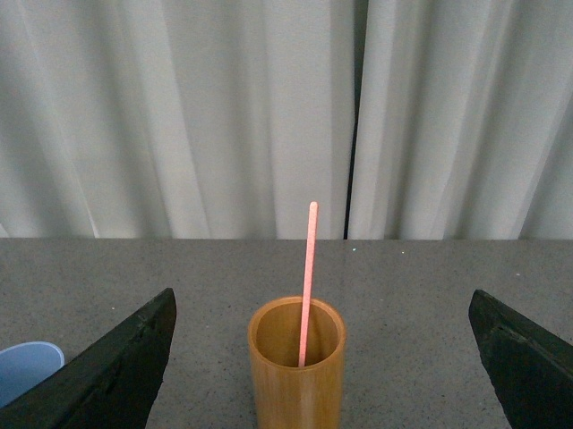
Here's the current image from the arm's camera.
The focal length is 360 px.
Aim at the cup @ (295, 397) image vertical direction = down
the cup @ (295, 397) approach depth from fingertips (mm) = 90
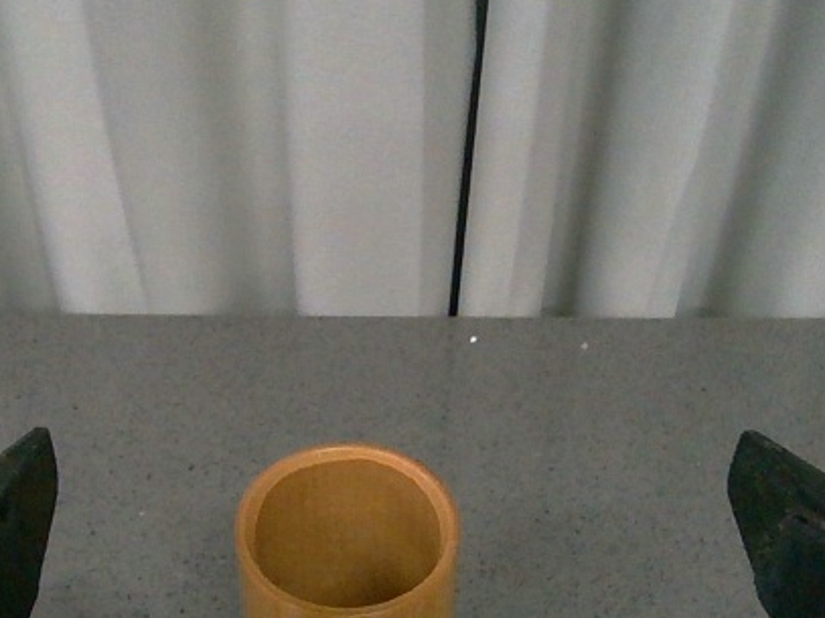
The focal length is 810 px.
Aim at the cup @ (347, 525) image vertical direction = down
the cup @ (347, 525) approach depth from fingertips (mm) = 158
